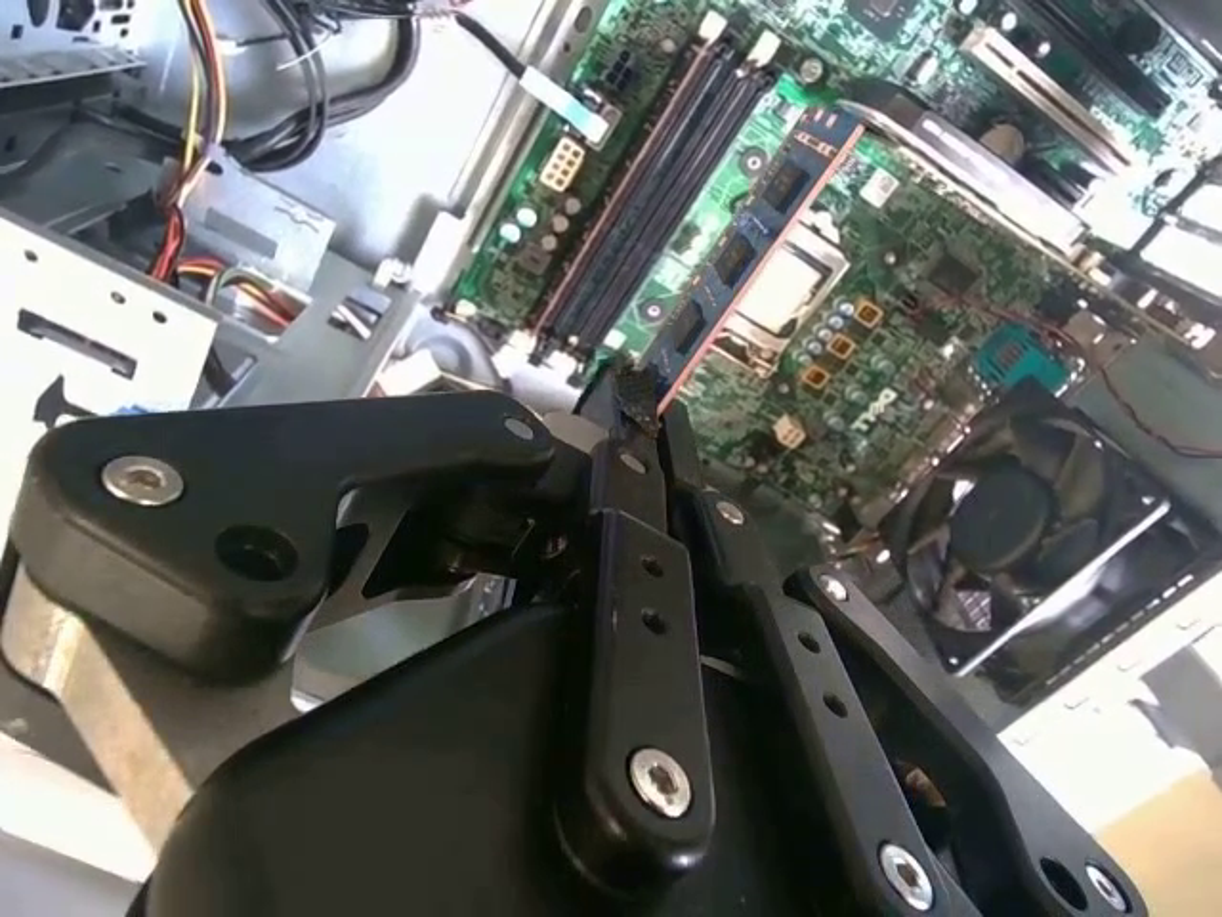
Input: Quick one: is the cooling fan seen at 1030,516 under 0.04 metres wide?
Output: No.
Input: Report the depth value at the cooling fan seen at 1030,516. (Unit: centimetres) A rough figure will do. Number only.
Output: 28
